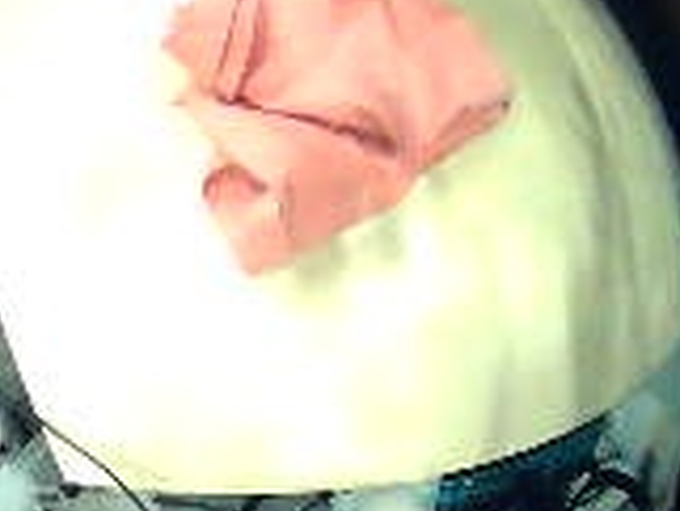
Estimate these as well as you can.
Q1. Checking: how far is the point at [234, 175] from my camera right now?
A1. 0.236 m

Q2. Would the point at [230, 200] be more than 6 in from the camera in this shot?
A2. yes

